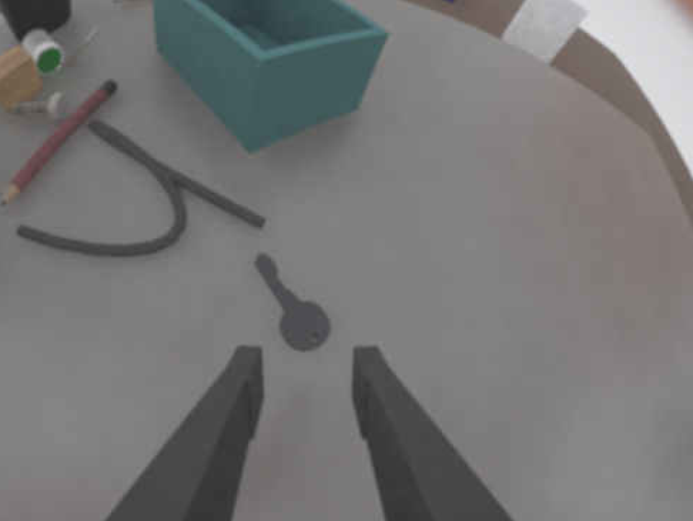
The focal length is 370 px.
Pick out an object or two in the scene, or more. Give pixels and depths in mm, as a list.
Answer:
- key [295,311]: 179 mm
- cube [13,77]: 165 mm
- bin [271,19]: 258 mm
- battery [43,52]: 185 mm
- bolt [54,107]: 177 mm
- marker [57,139]: 175 mm

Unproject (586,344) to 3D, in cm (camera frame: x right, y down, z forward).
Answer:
(18.4, 5.9, 23.4)

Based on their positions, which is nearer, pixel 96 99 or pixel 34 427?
pixel 34 427

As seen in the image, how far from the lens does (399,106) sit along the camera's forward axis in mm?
280

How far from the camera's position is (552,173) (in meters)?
0.311

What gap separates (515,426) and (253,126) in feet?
0.764

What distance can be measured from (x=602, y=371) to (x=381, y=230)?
205mm

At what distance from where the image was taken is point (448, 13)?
2107 mm

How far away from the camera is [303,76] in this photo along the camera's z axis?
188 millimetres

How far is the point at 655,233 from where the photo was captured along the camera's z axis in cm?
35.3

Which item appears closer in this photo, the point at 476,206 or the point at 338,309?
the point at 338,309

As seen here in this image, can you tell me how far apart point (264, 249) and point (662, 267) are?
0.443 metres

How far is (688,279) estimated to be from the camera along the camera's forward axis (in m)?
0.351

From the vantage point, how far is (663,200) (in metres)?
0.412

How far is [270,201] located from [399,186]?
0.285ft

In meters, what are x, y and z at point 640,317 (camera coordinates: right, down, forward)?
(0.285, 0.047, 0.274)

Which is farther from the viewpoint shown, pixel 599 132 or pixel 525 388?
pixel 599 132

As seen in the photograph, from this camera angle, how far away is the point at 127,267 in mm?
166
